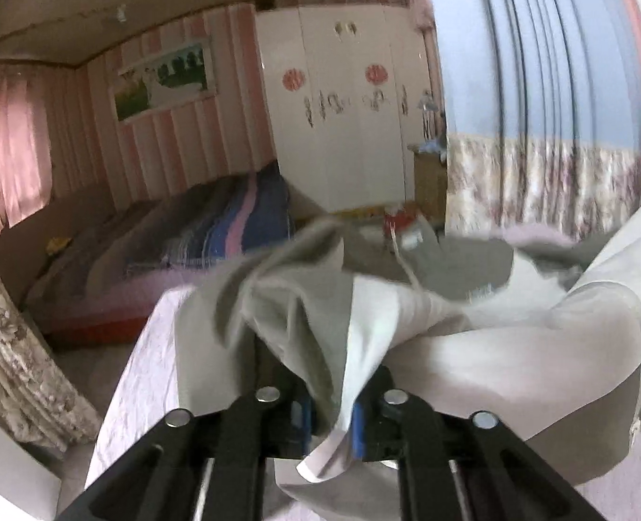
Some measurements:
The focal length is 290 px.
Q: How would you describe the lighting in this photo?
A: Soft indoor light, dimmer at left
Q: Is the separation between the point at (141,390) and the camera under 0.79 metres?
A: yes
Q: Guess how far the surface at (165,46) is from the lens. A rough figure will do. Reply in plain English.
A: 2.2 metres, roughly.
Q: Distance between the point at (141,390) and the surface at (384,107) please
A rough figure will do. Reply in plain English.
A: approx 2.8 metres
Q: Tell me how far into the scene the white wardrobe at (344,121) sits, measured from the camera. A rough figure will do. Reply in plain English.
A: Around 2.4 metres.
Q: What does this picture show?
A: A black two-jawed gripper holds grey and white fabric over a bed in a bedroom with striped walls, a white wardrobe and another bed in the background.
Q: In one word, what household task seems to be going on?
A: Folding
